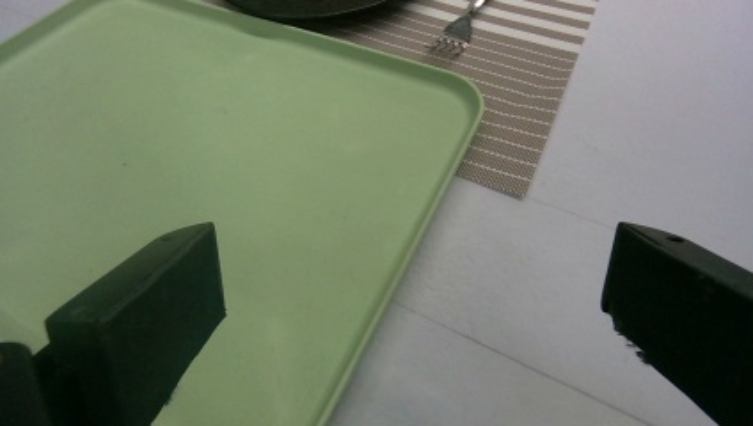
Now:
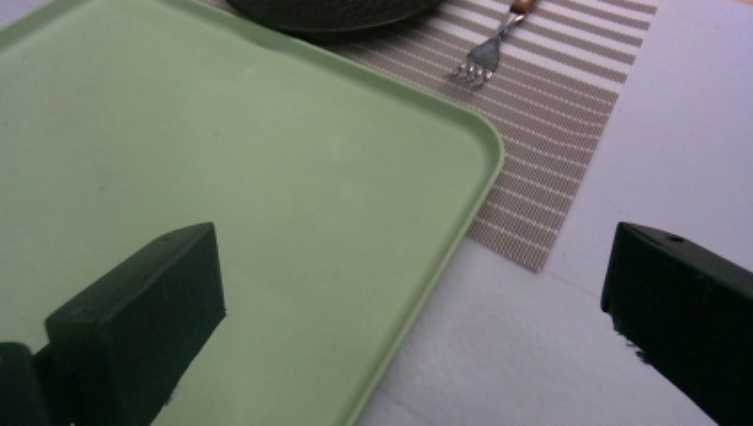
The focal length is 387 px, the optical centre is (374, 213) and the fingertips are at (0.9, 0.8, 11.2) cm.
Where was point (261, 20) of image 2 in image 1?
[256, 12]
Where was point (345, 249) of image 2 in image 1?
[351, 193]
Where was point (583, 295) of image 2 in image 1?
[563, 213]
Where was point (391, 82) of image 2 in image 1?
[379, 55]
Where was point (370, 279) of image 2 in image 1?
[376, 215]
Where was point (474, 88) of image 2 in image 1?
[452, 57]
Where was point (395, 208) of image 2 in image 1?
[392, 158]
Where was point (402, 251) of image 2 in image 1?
[401, 191]
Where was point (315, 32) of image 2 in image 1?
[305, 18]
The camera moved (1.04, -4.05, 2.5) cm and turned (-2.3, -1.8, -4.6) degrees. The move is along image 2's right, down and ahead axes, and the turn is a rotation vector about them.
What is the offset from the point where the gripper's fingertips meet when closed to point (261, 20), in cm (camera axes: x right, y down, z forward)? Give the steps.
Match in image 1: (256, 12)
Lens distortion: small
Corrected for the turn = (256, 12) rotated by (2.3, 1.8, 4.6) degrees = (284, -15)
Shift in y = -15 - 20 = -35 px
Pixels from centre = -15 - 213 = -228 px
Depth = (focal length * move down - pixels from centre * move ahead) / shift = (387 * (-4.05) - (-228) * 2.5) / (-35) = (-1567.35 - (-570)) / (-35) = -997.35 / (-35) = 28.5 cm
Right of the camera = (x - centre x) * depth / focal length = (261 - 374) * 28.5 / 387 = -8.3 cm
Down from the camera = (y - centre y) * depth / focal length = (20 - 213) * 28.5 / 387 = -14.2 cm
Offset = (right, down, depth) - fingertips = (-8.3, -14.2, 28.5) - (0.9, 0.8, 11.2) = (-9.2, -15.0, 17.3) cm
Between the fingers? no
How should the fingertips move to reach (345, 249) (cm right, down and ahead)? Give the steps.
Match in image 1: (351, 193)
Lens distortion: small
Corrected for the turn = (351, 193) rotated by (2.3, 1.8, 4.6) degrees = (365, 176)
Shift in y = 176 - 249 = -73 px
Pixels from centre = 176 - 213 = -37 px
Depth = (focal length * move down - pixels from centre * move ahead) / shift = (387 * (-4.05) - (-37) * 2.5) / (-73) = (-1567.35 - (-92.5)) / (-73) = -1474.85 / (-73) = 20.2 cm
Right of the camera = (x - centre x) * depth / focal length = (345 - 374) * 20.2 / 387 = -1.5 cm
Down from the camera = (y - centre y) * depth / focal length = (249 - 213) * 20.2 / 387 = 1.9 cm
Offset = (right, down, depth) - fingertips = (-1.5, 1.9, 20.2) - (0.9, 0.8, 11.2) = (-2.4, 1.1, 9.0) cm
Between the fingers? no
